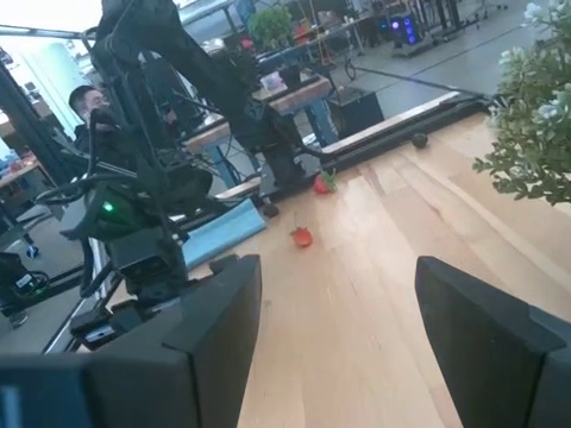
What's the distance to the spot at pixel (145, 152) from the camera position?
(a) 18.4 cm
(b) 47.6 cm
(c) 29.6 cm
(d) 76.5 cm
b

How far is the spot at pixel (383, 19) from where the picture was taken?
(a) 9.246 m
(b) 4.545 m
b

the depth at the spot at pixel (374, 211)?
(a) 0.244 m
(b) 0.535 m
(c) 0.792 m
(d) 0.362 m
b

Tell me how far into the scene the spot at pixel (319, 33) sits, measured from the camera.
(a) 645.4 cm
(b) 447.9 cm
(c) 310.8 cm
b

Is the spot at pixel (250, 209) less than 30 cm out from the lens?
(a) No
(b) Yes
a

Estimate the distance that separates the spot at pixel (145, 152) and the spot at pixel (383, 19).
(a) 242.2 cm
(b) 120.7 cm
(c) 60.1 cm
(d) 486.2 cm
d

